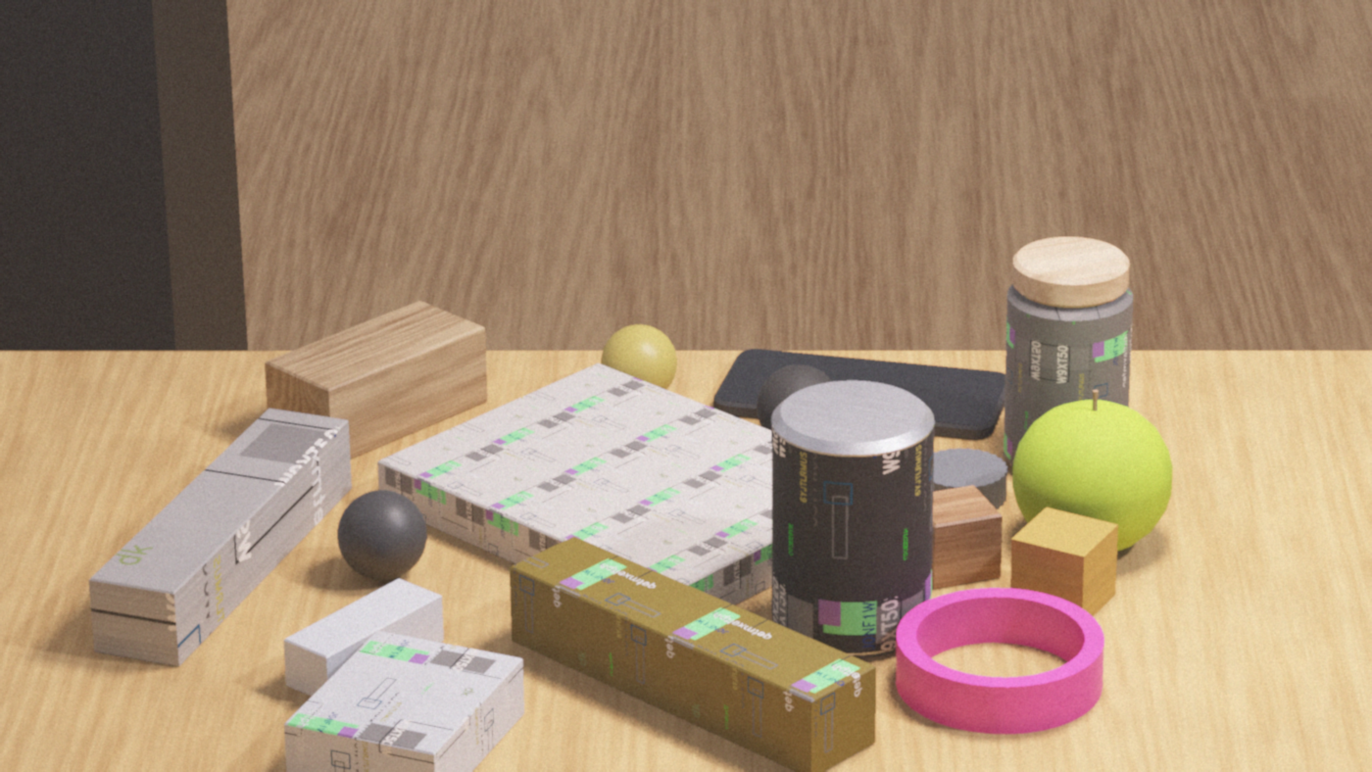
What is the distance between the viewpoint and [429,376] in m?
2.115

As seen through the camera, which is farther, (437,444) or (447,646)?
(437,444)

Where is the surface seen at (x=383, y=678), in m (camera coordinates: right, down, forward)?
(-0.133, 0.129, 1.826)

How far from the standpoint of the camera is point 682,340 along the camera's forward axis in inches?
153.60

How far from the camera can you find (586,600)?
1.869m

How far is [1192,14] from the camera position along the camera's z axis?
15.417ft

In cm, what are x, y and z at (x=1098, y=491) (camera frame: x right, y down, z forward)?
(19.4, 5.0, 194.9)

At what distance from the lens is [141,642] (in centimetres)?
189.9

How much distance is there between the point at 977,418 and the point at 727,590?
0.750 ft

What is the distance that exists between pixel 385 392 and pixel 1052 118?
2396 millimetres

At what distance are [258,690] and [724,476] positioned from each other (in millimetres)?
270

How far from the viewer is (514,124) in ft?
14.470

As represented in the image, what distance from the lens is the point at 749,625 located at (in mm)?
1845

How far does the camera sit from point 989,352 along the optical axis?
2203 millimetres

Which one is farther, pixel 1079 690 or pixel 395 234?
pixel 395 234

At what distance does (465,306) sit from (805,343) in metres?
0.337

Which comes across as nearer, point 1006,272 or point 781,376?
point 781,376
